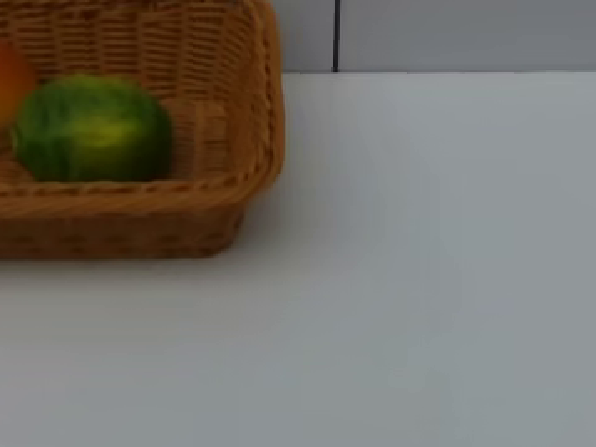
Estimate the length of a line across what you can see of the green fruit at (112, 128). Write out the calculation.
Real size ~ 8.3 cm
Endpoints: (14, 128), (171, 128)
Apparent size = 171 - 14 = 157 px
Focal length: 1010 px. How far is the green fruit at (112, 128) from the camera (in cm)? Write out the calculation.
Distance = focal length * real size / apparent size = 1010 * 8.3 / 157 = 53.4 cm
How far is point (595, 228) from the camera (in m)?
0.57
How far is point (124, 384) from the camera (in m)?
0.49
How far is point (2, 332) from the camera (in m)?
0.51
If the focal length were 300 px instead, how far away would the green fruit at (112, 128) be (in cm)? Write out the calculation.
Distance = focal length * real size / apparent size = 300 * 8.3 / 157 = 15.9 cm
